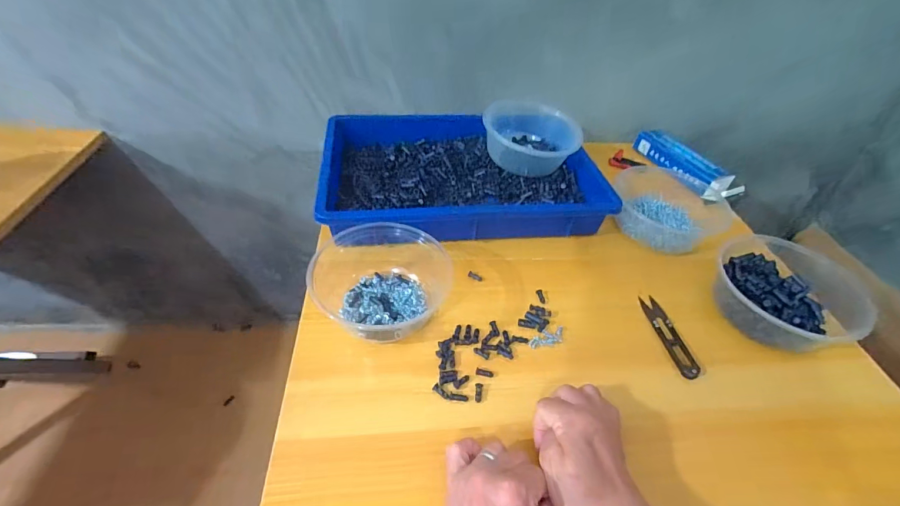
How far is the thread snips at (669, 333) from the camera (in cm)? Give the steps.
Edge pixels: (641, 297), (692, 379)
Real span: about 10.3 cm
Span in the image = sqrt((692 - 641)^2 + (379 - 297)^2) = 97 px
Focal length: about 410 px
Depth = focal length * real span / span in the image = 410 * 10.3 / 97 = 43.5 cm
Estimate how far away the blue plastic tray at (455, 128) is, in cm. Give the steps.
Edge pixels: (314, 198), (619, 198)
Real span: about 43.3 cm
Span in the image = 619 - 314 = 305 px
Depth = focal length * real span / span in the image = 410 * 43.3 / 305 = 58.2 cm
